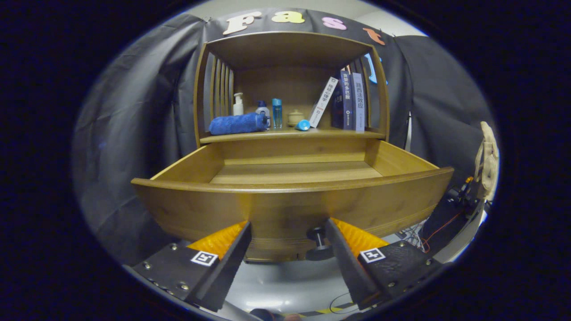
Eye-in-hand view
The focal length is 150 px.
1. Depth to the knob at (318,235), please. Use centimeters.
14.1 centimeters
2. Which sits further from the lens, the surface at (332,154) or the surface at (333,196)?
the surface at (332,154)
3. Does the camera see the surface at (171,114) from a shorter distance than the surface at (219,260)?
no
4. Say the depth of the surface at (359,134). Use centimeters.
36.4 centimeters
